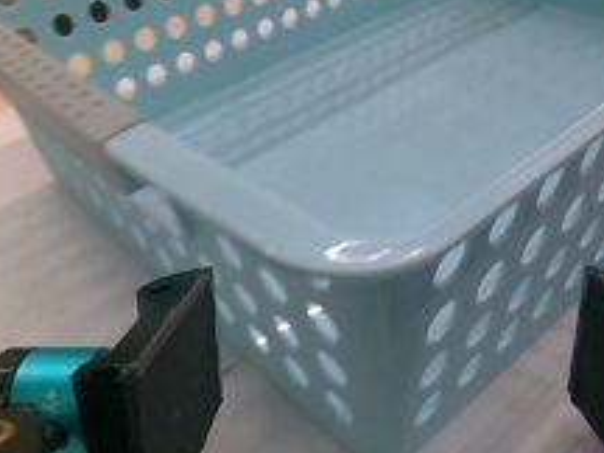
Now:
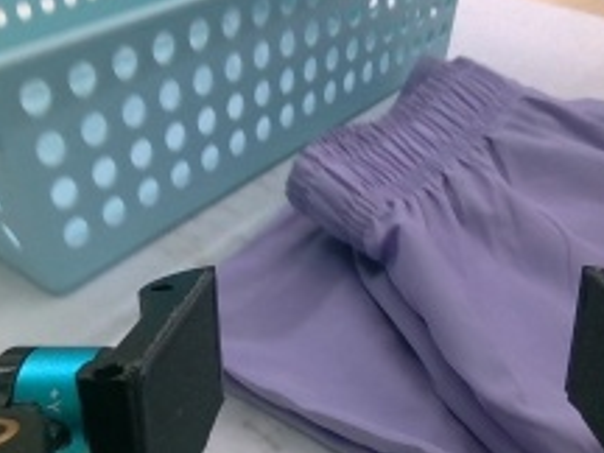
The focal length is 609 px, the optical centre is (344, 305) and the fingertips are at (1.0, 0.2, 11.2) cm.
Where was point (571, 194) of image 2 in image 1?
out of view
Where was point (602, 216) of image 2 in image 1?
out of view
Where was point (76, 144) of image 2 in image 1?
[467, 307]
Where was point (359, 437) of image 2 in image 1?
out of view
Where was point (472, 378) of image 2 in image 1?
out of view
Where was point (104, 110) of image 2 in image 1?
[507, 257]
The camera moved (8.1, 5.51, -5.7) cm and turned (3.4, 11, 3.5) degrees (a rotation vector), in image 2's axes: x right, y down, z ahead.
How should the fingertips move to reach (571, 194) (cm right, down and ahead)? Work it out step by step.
Same point in image 1: out of view, so can't triangulate
Depth ≈ 23.7 cm
Right of the camera = (x − centre x) × depth / focal length = (571 − 344) × 23.7 / 609 = 8.8 cm
Down from the camera = (y − centre y) × depth / focal length = (194 − 305) × 23.7 / 609 = -4.3 cm
From the fingertips = (right, down, depth) − fingertips = (8.8, -4.3, 23.7) − (1.0, 0.2, 11.2) = (7.8, -4.5, 12.5) cm
Between the fingers? no
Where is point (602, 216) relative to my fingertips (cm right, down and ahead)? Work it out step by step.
Same point in image 1: out of view, so can't triangulate
Depth ≈ 23.2 cm
Right of the camera = (x − centre x) × depth / focal length = (602 − 344) × 23.2 / 609 = 9.8 cm
Down from the camera = (y − centre y) × depth / focal length = (216 − 305) × 23.2 / 609 = -3.4 cm
From the fingertips = (right, down, depth) − fingertips = (9.8, -3.4, 23.2) − (1.0, 0.2, 11.2) = (8.8, -3.6, 12.0) cm
Between the fingers? no
